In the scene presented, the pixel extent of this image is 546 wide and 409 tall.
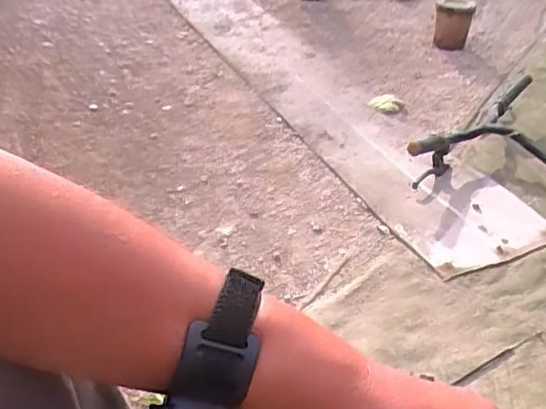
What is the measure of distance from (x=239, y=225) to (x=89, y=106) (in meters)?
0.607

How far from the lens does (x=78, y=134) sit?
4.602 feet

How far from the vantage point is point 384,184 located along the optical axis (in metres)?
1.177

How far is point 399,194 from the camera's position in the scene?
1142 mm

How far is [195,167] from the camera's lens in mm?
1248

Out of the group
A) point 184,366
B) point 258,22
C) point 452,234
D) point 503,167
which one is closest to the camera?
point 184,366

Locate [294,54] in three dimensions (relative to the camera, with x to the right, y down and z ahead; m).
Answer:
(0.052, -0.360, 1.402)

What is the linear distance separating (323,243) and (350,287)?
0.393ft

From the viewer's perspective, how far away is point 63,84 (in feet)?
5.204

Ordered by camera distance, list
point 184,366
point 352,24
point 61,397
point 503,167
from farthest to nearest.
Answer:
point 352,24
point 503,167
point 61,397
point 184,366

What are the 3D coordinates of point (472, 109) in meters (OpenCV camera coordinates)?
(0.463, -0.222, 1.359)

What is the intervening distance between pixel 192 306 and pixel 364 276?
75.0cm

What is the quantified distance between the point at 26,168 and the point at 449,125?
3.879 feet

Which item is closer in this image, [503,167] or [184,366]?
[184,366]

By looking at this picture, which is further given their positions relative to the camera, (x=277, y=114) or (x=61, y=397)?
(x=277, y=114)

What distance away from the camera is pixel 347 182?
3.895 feet

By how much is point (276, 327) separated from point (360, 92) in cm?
117.4

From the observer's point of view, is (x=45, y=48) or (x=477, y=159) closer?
(x=477, y=159)

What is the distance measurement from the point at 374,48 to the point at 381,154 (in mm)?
399

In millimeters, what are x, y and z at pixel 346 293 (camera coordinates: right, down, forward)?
(122, 149, 977)

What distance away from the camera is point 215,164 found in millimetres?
1225

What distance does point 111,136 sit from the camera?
1351 millimetres

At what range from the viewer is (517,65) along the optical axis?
4.972 feet
